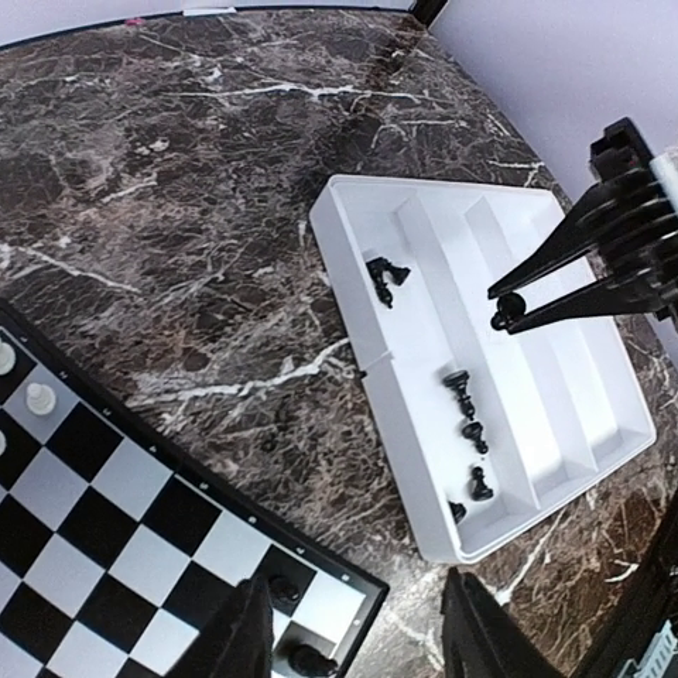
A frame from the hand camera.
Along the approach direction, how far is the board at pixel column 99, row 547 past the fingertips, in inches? Approximately 3.3 in
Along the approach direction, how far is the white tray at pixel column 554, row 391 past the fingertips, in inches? Approximately 10.5 in
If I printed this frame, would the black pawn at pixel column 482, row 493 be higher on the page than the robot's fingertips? Yes
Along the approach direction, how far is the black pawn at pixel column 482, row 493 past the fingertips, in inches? Approximately 7.2 in
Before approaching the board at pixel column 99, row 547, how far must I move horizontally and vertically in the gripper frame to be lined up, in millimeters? Left: 126 mm; down: 91 mm
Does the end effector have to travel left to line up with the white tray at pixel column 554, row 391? No
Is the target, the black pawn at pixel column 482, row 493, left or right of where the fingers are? Right
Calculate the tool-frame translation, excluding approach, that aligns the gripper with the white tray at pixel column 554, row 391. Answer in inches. Right: 6.7 in; down: 4.2 in
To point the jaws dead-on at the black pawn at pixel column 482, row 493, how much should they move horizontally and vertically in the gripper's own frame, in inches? Right: 3.5 in; down: 5.4 in
